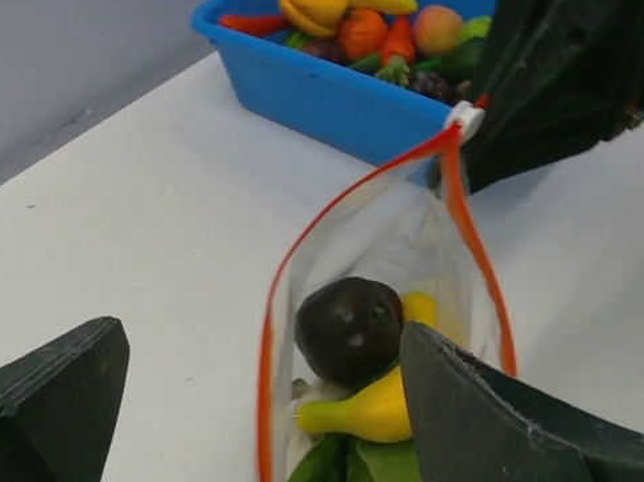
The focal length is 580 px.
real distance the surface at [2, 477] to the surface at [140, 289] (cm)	49.3
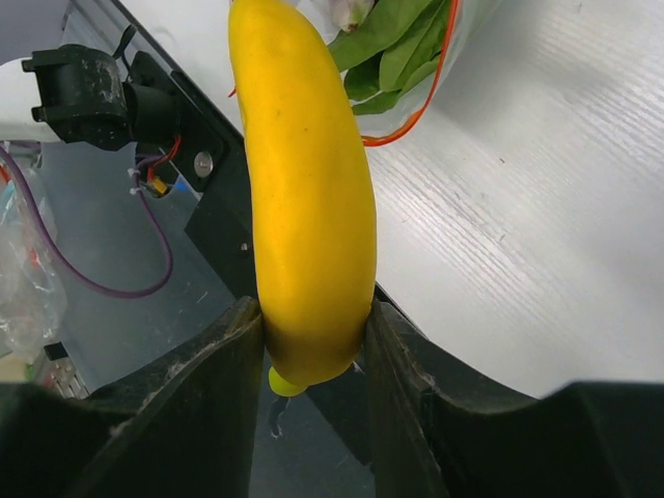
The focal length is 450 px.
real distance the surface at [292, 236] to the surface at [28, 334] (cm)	85.5
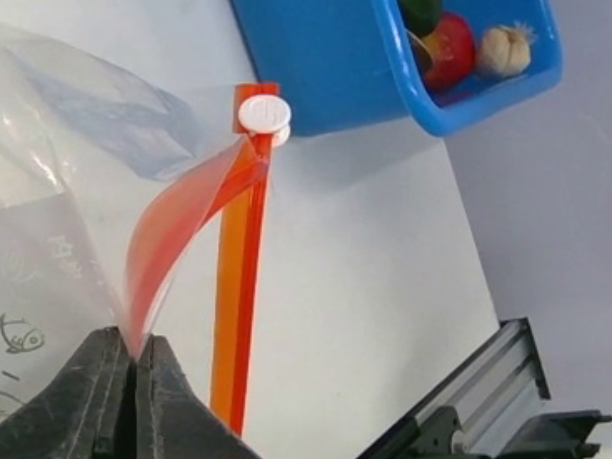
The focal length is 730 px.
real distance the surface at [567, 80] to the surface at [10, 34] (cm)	58.0
